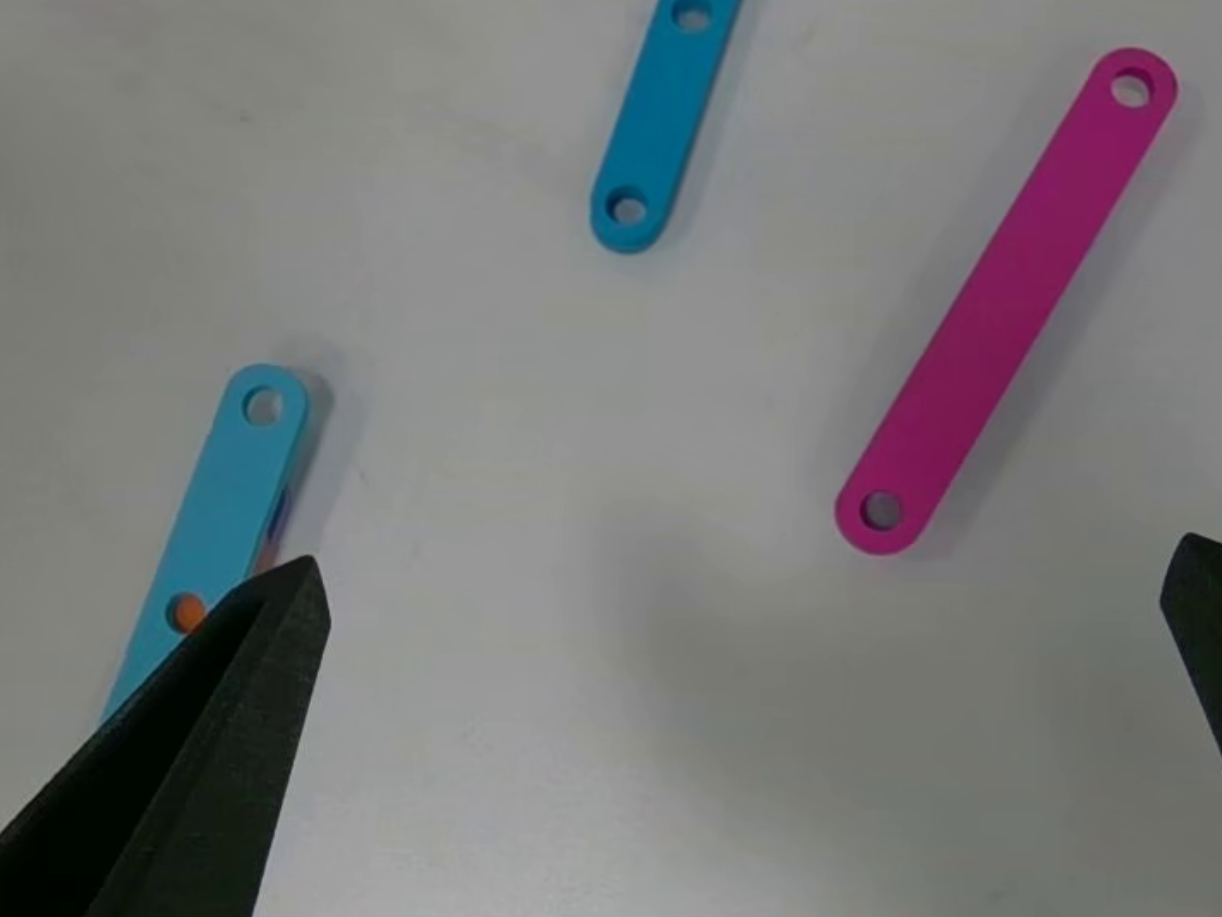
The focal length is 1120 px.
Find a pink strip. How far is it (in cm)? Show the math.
Position in the image: (1106, 134)
Endpoints: (968, 279), (1043, 324)
Size in pixels = sqrt((1043 - 968)**2 + (324 - 279)**2) = 87 px
Physical size ~ 1.9 cm
Depth = focal length * physical size / size in pixels = 1120 * 1.9 / 87 = 24.5 cm
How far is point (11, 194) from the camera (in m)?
0.278
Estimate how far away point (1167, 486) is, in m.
0.250
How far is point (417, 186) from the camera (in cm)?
27.0
